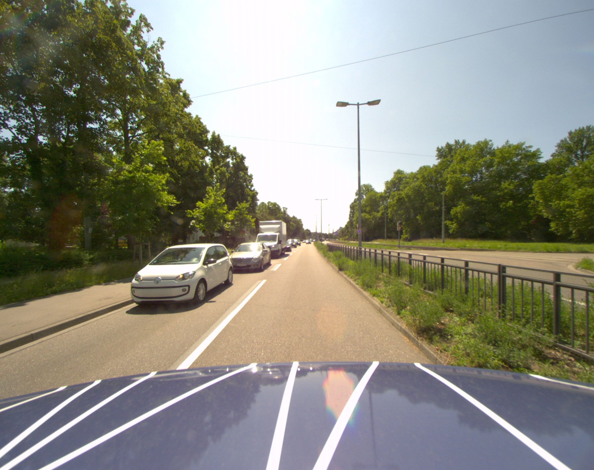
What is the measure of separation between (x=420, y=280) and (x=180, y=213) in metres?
23.8

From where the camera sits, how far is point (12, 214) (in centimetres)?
4231

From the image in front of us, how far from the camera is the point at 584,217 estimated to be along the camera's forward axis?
31.8 meters

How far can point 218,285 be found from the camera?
6974mm

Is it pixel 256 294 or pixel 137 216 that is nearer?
pixel 256 294

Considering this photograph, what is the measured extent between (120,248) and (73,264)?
3.67 m

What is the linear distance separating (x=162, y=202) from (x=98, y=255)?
6.09 m

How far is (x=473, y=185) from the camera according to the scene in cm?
5349

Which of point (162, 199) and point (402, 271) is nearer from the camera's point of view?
point (402, 271)

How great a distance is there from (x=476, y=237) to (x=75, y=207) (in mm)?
64486

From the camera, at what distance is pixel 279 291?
750 cm

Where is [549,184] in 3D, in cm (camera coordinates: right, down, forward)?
(3919, -770, 3727)

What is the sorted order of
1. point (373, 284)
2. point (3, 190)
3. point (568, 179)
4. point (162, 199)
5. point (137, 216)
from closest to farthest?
1. point (373, 284)
2. point (137, 216)
3. point (162, 199)
4. point (568, 179)
5. point (3, 190)

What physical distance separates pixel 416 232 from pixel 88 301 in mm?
69667

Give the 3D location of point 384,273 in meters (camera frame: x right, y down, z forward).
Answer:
(3.15, 1.39, 8.56)

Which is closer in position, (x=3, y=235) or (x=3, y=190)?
(x=3, y=190)

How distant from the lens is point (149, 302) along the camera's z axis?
17.1ft

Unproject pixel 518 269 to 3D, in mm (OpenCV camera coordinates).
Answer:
(10957, 1739, 11714)

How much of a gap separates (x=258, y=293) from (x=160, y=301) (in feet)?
9.36

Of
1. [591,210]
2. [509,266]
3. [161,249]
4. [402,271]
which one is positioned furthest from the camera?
[591,210]

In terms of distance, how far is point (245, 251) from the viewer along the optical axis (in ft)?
44.0

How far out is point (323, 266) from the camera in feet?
45.0

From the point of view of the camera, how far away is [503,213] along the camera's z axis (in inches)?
1906
